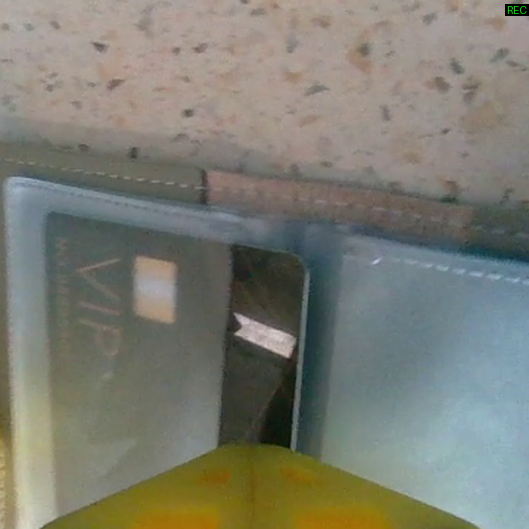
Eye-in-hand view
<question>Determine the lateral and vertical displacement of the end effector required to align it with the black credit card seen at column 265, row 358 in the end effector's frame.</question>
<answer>Right 2 mm, up 11 mm.</answer>
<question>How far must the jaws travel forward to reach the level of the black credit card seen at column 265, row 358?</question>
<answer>17 mm.</answer>
